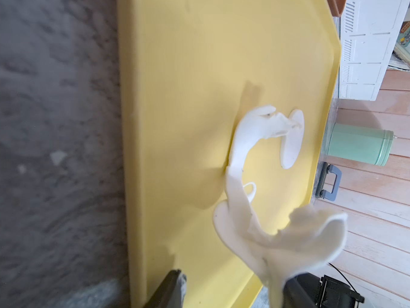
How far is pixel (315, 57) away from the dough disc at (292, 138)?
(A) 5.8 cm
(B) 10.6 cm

B

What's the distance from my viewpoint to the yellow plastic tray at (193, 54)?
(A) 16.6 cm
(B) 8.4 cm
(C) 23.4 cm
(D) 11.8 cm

B

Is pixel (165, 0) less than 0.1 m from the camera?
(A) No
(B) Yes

B

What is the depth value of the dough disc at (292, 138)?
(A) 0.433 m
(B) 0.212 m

B

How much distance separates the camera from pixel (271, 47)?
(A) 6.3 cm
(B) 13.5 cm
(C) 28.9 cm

B

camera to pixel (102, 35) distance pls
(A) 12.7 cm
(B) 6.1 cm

B

